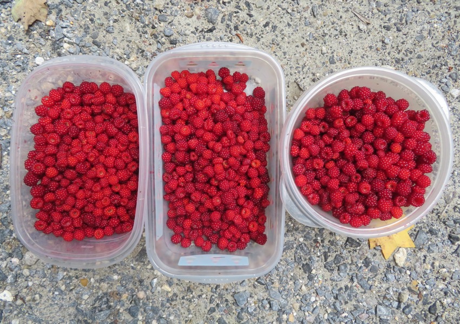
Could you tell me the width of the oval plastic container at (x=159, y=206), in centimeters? ~12.4 centimeters
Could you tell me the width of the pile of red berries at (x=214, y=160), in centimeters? ~9.5 centimeters
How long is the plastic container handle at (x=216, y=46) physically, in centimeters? ~6.7 centimeters
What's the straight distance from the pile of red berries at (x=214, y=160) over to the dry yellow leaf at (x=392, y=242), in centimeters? ~20.6 centimeters
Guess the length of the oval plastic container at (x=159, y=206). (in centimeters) ~22.9 centimeters
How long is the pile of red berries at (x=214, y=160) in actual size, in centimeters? ~16.6 centimeters
